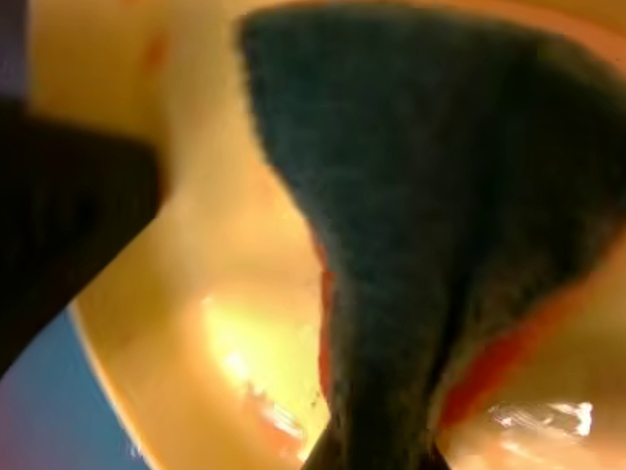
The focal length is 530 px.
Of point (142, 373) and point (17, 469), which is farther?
point (17, 469)

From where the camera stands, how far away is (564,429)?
0.090 meters

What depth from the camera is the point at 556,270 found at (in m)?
0.078

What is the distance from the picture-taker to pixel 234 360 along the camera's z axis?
116 mm

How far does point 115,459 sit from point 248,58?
131mm

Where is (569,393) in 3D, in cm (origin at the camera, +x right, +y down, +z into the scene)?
(4.4, 2.8, 8.7)

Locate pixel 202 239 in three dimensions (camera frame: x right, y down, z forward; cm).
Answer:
(-2.1, 0.1, 10.8)

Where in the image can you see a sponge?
(429, 170)

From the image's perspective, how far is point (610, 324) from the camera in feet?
0.267

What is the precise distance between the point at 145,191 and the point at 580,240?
3.07 inches

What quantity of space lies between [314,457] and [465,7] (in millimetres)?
68

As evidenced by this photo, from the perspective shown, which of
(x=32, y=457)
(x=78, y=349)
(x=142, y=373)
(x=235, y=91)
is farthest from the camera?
(x=32, y=457)

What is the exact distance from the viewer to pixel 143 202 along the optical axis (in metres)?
0.106

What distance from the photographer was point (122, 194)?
0.333 feet

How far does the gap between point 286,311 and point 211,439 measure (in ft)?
0.125

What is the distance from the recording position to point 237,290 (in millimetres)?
109

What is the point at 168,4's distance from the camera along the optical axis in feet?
0.320

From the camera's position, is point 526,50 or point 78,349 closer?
point 526,50
